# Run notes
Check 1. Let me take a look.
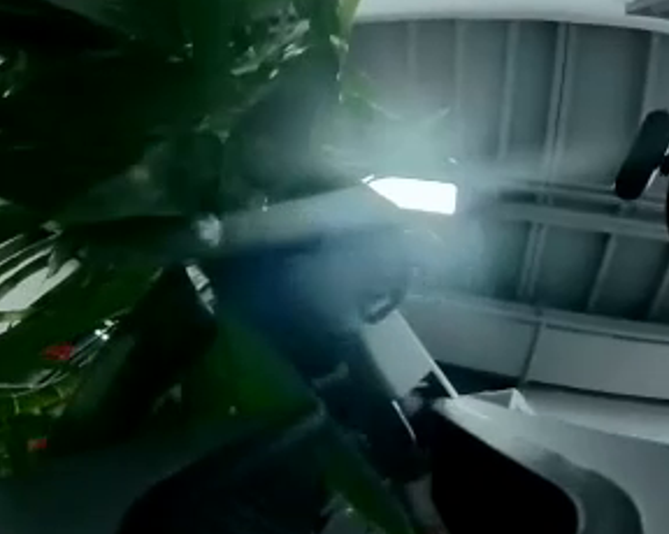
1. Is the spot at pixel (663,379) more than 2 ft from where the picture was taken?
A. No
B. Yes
B.
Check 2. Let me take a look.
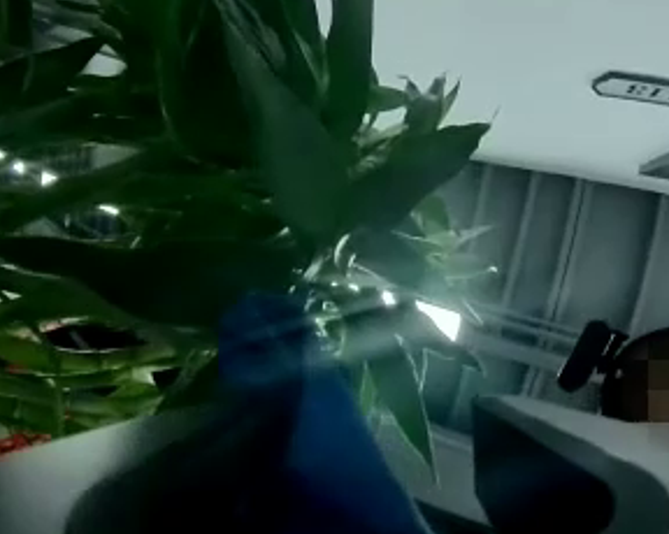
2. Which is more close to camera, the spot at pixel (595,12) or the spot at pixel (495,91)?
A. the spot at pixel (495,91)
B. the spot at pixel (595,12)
B.
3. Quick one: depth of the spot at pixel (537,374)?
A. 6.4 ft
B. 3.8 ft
A.
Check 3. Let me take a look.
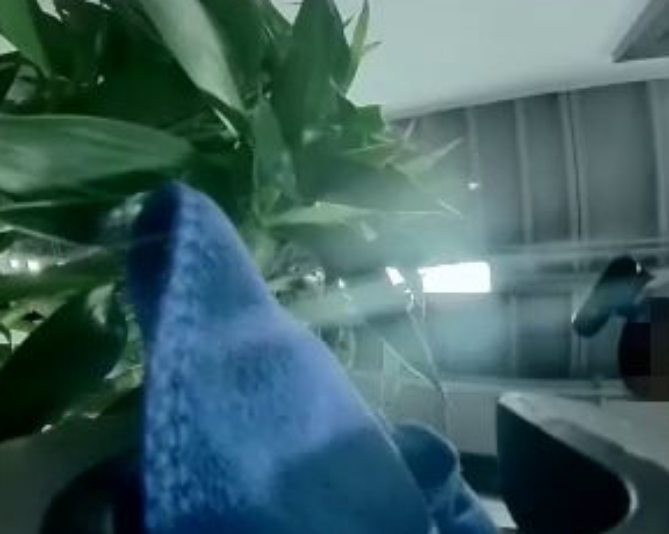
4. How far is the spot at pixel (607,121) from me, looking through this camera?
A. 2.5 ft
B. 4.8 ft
B.
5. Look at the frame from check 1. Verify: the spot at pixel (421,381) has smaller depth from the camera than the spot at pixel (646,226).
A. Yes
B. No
A.
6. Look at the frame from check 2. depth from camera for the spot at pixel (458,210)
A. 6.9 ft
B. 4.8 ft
A.
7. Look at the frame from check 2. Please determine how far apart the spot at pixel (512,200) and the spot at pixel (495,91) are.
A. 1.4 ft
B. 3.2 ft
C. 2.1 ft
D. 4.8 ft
D.
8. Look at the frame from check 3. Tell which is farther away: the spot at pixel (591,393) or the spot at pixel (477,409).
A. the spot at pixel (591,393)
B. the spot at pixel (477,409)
B.
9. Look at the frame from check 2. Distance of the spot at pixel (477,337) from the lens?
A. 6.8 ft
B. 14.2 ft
A.
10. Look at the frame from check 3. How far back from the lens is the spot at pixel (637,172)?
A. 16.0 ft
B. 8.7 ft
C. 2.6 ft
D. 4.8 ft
D.
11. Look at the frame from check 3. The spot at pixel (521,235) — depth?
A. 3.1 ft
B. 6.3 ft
B.
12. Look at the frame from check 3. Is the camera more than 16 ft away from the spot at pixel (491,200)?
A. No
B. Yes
A.
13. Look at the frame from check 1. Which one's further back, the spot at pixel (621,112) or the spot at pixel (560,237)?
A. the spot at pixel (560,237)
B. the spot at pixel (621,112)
A.
